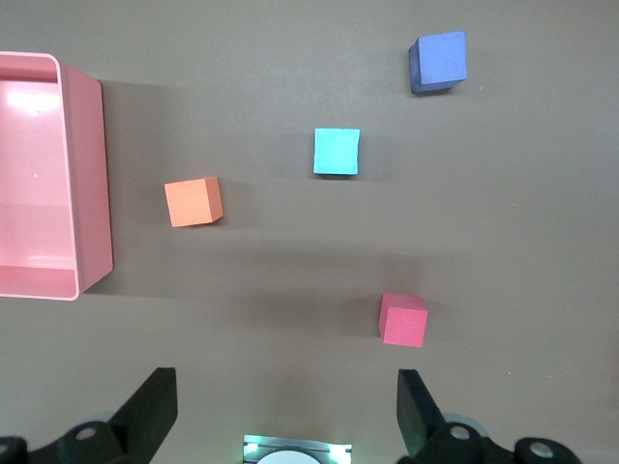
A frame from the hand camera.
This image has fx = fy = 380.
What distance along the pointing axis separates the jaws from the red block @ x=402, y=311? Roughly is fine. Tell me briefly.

382 mm from the fingertips.

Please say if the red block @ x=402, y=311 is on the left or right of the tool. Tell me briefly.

It's right for the red block @ x=402, y=311.

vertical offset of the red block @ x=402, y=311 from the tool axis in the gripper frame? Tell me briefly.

It's 83 mm down.

